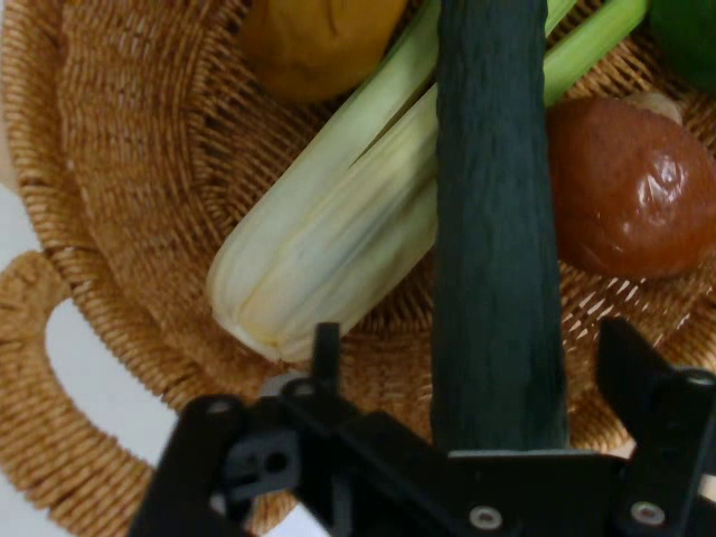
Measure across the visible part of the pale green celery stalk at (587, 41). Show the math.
Physical span ≈ 1.5 cm
Endpoints: (576, 29), (601, 56)
Span in pixels = sqrt((601 - 576)^2 + (56 - 29)^2) = 37 px
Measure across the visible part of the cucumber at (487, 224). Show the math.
Physical span ≈ 3.4 cm
Endpoints: (438, 225), (552, 223)
Span in pixels = sqrt((552 - 438)^2 + (225 - 223)^2) = 114 px
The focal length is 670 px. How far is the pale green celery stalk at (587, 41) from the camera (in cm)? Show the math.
Depth = focal length * physical span / span in pixels = 670 * 1.5 / 37 = 27.2 cm
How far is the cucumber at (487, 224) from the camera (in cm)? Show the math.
Depth = focal length * physical span / span in pixels = 670 * 3.4 / 114 = 20.0 cm
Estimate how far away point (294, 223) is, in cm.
23.6
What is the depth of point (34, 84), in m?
0.212
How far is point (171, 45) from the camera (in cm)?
26.9
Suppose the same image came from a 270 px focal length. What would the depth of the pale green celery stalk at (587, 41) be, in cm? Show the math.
Depth = focal length * physical span / span in pixels = 270 * 1.5 / 37 = 10.9 cm
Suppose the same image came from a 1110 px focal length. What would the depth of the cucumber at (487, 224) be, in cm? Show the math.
Depth = focal length * physical span / span in pixels = 1110 * 3.4 / 114 = 33.1 cm
